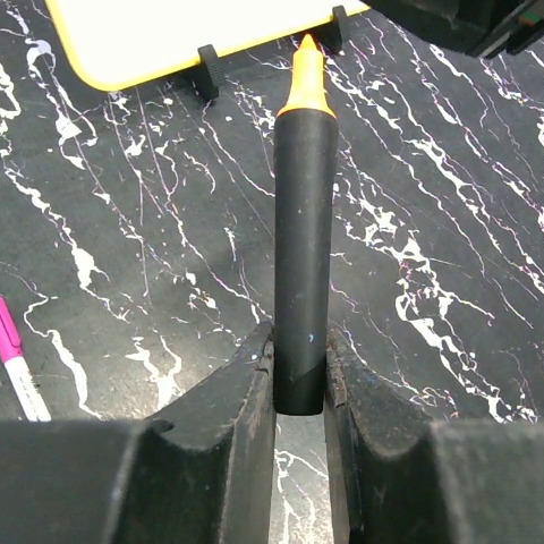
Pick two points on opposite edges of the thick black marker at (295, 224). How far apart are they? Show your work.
True span ≈ 1.4 cm
Endpoints: (275, 224), (330, 225)
Span in pixels = sqrt((330 - 275)^2 + (225 - 224)^2) = 55 px
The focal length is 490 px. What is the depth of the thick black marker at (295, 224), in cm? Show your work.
Distance from the camera = focal length * true span / span in pixels = 490 * 1.4 / 55 = 12.5 cm
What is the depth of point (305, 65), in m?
0.126
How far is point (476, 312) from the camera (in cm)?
40.2
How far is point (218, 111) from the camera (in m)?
0.400
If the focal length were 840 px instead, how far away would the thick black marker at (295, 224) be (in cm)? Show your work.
Distance from the camera = focal length * true span / span in pixels = 840 * 1.4 / 55 = 21.4 cm
